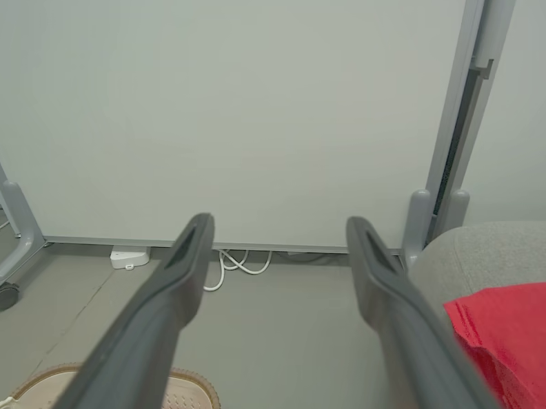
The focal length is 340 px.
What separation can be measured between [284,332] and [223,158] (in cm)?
38.6

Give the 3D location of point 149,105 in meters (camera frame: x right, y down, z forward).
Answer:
(-0.243, -0.196, 0.666)

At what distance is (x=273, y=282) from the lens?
81.9 centimetres

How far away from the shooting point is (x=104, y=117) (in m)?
0.689

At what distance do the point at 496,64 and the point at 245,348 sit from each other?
695 millimetres

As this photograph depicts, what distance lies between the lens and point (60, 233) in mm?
873

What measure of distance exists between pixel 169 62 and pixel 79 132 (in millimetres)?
263

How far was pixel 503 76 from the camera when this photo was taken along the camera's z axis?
565 mm

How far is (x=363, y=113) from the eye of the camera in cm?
63.0

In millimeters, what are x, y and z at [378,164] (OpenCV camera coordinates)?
(214, -81, 681)

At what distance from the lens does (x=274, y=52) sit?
1.937 feet

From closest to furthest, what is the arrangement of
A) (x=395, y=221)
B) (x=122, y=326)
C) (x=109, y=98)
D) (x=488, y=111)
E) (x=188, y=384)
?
1. (x=122, y=326)
2. (x=188, y=384)
3. (x=488, y=111)
4. (x=109, y=98)
5. (x=395, y=221)

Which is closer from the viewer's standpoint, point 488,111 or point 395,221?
point 488,111

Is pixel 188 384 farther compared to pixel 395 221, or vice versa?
pixel 395 221

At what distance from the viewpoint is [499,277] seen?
33.1cm

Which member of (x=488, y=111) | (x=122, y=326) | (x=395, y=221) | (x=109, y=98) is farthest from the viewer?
(x=395, y=221)

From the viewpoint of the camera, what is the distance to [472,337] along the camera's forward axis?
28.0 cm

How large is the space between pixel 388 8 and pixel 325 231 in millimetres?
457

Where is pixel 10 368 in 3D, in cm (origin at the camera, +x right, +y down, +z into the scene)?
(-51.1, 31.9, 64.4)

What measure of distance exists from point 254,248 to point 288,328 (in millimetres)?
213

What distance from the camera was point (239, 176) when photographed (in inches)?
28.67

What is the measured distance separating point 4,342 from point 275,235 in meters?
0.616
